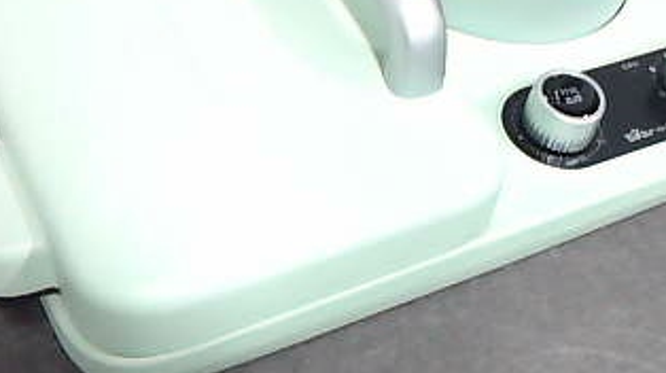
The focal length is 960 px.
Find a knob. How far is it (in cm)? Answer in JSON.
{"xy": [563, 109], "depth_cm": 42.1}
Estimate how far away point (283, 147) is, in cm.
34.8
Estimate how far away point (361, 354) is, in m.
0.41
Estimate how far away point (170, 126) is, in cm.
34.1
